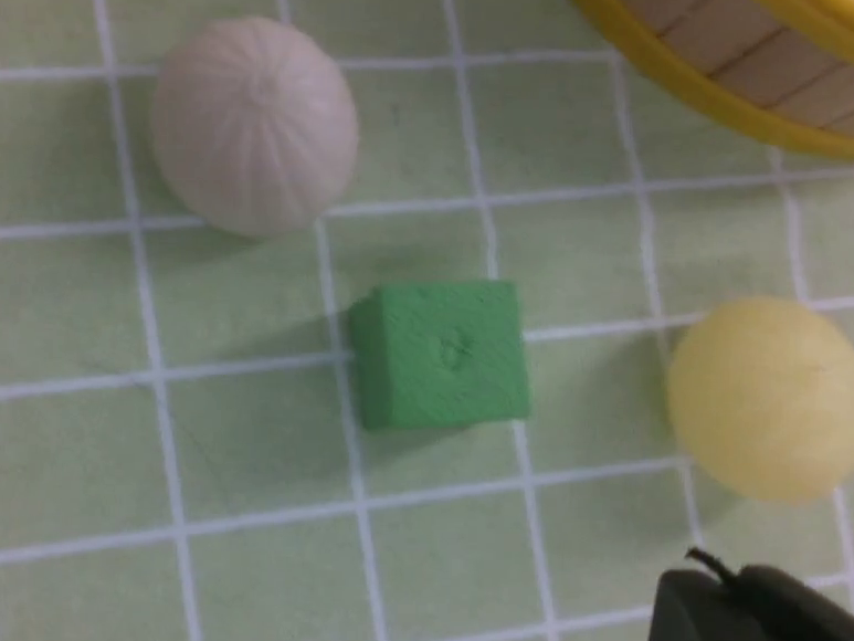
Question: The green cube less wide than 3 inches?
1. Yes
2. No
Answer: 1

